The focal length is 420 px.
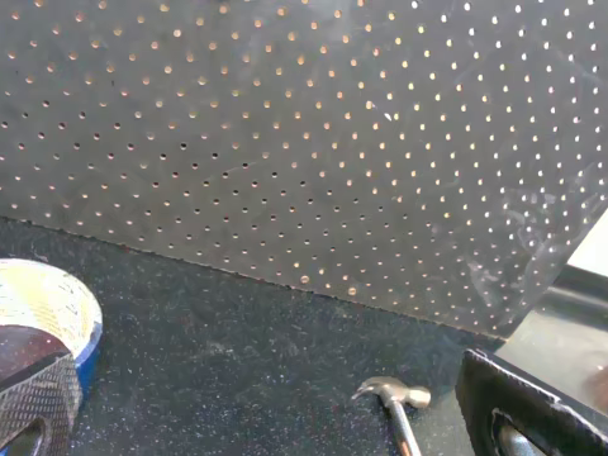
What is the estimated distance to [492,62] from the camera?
0.329 meters

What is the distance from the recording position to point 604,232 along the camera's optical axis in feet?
1.986

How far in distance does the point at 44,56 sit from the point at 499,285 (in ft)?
1.483

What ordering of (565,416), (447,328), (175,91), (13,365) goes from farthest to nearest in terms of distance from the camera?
(447,328) → (175,91) → (13,365) → (565,416)

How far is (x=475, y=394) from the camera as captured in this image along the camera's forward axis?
0.311ft

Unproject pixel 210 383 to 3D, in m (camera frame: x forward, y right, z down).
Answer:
(0.272, -0.062, 0.104)

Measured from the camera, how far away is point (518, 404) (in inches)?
3.15

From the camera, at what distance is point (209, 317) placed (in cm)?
32.1

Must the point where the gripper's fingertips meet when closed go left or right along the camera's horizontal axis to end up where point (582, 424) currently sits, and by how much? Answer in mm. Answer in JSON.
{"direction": "right", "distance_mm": 52}

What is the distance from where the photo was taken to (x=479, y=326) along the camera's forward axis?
1.519ft

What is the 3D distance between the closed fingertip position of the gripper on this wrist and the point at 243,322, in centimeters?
24.1

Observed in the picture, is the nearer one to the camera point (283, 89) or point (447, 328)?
point (283, 89)

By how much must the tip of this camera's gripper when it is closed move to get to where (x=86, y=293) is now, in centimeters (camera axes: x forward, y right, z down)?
(12.3, -11.3, 0.5)

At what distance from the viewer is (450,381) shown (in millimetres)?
377

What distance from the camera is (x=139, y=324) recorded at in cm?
28.7

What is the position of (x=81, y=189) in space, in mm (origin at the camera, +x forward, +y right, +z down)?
(318, -178, -31)

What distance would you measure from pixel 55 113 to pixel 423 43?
0.905 feet

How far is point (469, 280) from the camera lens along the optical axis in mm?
431

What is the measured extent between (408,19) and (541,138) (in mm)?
159

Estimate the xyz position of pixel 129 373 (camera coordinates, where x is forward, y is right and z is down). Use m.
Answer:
(0.252, -0.110, 0.092)

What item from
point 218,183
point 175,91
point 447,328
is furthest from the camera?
point 447,328

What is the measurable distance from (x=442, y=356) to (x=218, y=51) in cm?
33.4

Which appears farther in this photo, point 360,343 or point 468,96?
point 360,343

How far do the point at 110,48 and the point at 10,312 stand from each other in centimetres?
18.6

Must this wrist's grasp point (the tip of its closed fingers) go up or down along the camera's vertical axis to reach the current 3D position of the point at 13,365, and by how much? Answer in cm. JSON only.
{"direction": "down", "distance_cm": 4.8}

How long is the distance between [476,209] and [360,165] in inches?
4.83

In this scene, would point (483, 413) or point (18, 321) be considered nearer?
point (483, 413)
